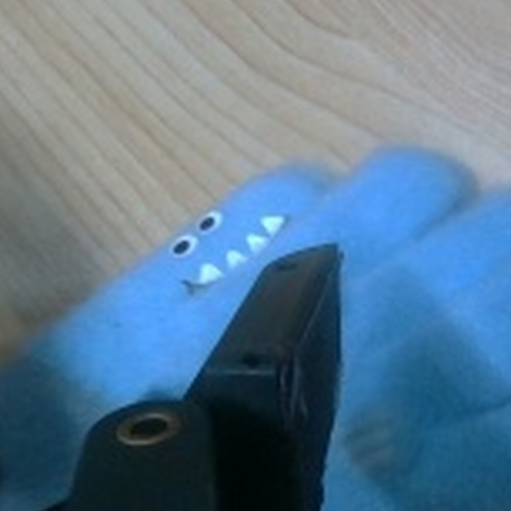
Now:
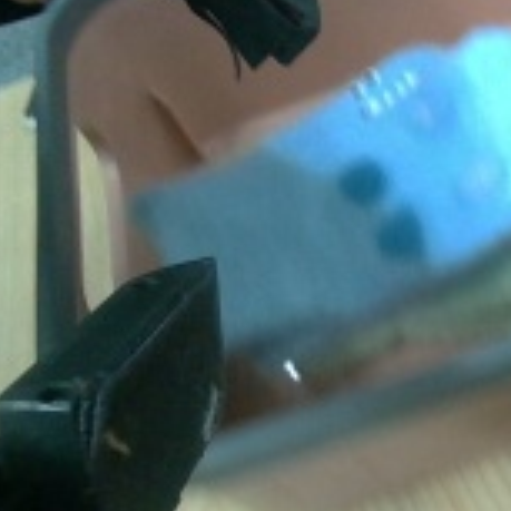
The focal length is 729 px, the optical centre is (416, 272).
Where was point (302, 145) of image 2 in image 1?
moved
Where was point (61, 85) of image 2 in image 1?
out of view
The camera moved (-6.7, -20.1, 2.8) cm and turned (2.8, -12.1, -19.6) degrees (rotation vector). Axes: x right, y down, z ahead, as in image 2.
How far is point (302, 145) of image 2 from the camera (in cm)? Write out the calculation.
Same point in image 1: it moved, so can't triangulate
Estimated depth ≈ 21.5 cm
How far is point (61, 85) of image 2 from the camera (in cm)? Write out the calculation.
Same point in image 1: out of view, so can't triangulate
Estimated depth ≈ 23.2 cm
